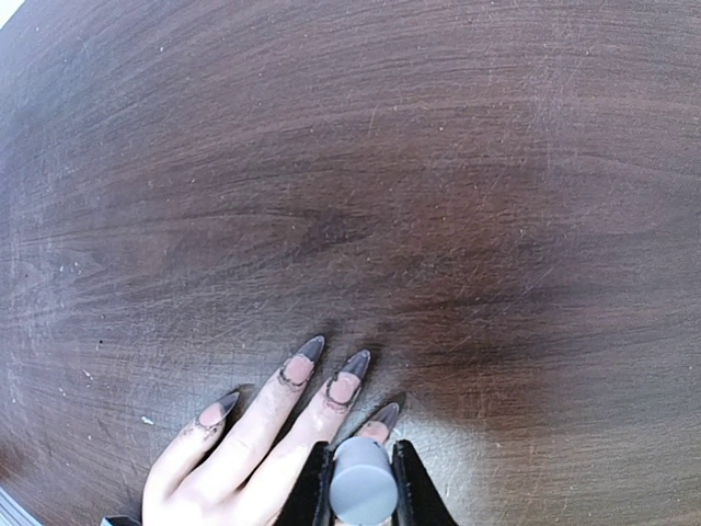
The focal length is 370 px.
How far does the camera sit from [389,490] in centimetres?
6.6

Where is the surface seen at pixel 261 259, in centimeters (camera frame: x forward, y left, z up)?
(15.6, 4.1, 0.1)

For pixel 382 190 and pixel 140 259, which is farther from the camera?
pixel 140 259

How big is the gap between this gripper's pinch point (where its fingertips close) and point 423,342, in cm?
5.6

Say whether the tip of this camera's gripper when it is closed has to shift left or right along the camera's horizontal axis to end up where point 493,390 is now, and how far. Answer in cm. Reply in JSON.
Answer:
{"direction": "right", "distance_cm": 5.0}

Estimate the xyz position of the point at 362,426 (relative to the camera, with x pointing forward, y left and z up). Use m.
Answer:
(0.134, -0.002, -0.064)

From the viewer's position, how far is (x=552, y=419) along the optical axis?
0.396ft

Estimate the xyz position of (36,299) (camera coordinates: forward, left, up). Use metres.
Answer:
(0.214, 0.249, -0.030)

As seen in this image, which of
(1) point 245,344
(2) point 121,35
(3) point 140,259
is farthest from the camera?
(2) point 121,35

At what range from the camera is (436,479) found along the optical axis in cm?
13.2

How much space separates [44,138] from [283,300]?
26.9 cm

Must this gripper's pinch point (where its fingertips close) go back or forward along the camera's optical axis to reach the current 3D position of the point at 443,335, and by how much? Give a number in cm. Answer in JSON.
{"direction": "forward", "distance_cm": 4.2}

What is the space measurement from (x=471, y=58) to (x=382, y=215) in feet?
0.25

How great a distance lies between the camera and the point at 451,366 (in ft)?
0.44

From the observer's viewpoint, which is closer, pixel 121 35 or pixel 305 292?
pixel 305 292

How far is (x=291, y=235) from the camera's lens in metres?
0.15

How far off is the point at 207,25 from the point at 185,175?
0.10 meters

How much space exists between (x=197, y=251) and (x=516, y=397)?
0.501ft

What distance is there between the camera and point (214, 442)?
0.481 feet

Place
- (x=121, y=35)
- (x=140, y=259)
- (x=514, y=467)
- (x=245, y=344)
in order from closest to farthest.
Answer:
(x=514, y=467) → (x=245, y=344) → (x=140, y=259) → (x=121, y=35)

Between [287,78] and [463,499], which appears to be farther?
[287,78]

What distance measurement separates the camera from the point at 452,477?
0.13 metres

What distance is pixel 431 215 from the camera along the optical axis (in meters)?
0.14

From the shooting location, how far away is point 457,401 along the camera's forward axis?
0.13 meters

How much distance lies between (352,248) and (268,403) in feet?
0.22

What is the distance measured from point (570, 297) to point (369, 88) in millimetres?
116

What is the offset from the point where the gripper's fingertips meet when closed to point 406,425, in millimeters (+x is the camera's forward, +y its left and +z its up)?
(44, -19, -11)
